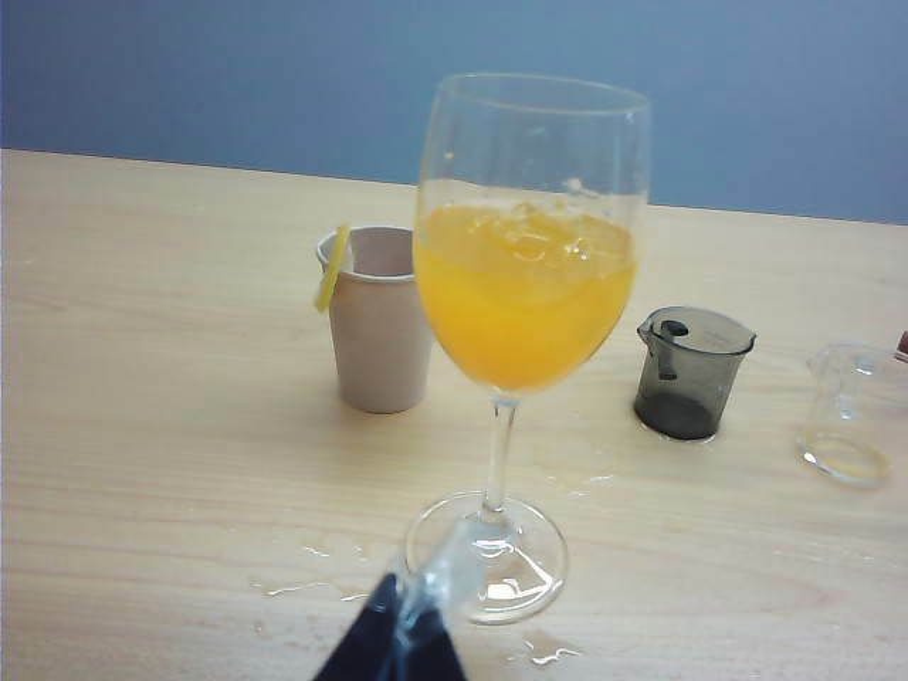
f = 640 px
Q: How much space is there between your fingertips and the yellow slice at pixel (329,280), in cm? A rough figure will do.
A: 24
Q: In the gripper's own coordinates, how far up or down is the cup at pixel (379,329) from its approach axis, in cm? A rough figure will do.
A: 8 down
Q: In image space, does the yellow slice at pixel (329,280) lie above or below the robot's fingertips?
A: above
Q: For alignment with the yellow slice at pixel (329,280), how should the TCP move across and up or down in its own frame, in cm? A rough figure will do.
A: 6 to the left; 5 down
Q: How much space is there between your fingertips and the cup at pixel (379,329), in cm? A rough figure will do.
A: 25
